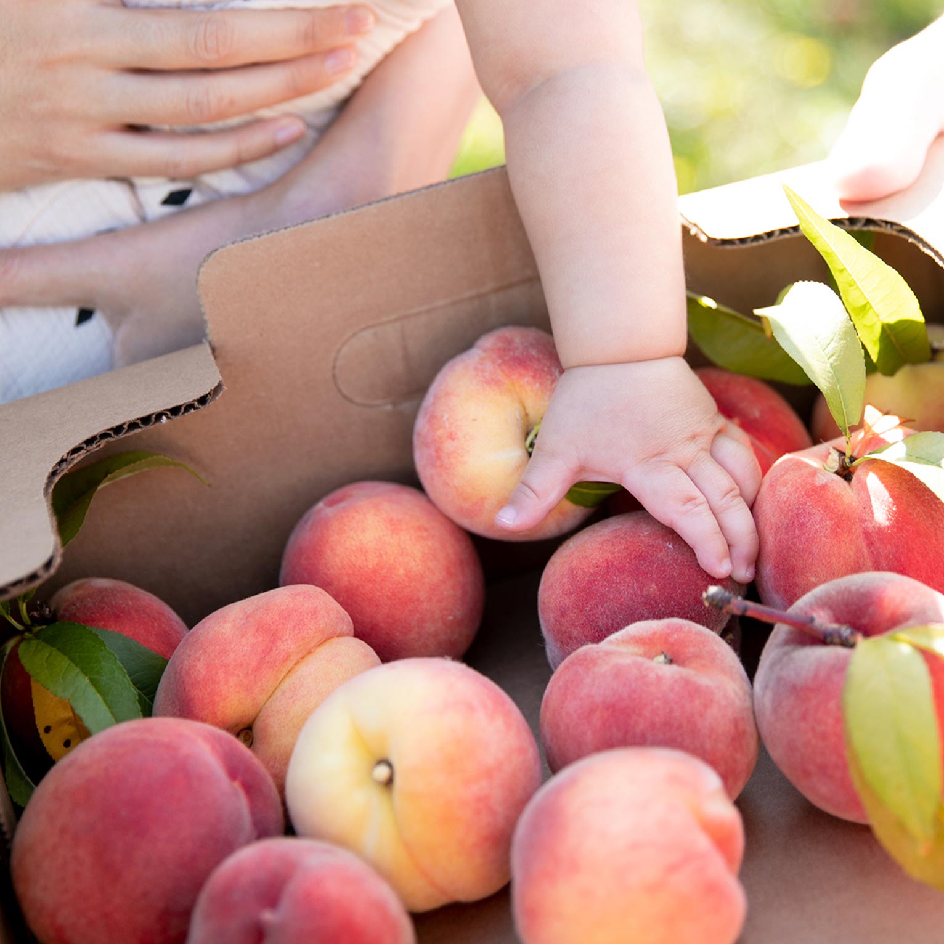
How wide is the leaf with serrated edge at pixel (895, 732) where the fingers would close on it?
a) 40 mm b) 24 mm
b
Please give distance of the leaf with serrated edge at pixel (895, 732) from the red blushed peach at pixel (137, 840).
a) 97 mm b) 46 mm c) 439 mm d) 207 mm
d
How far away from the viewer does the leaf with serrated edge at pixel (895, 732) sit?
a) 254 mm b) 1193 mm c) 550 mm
c
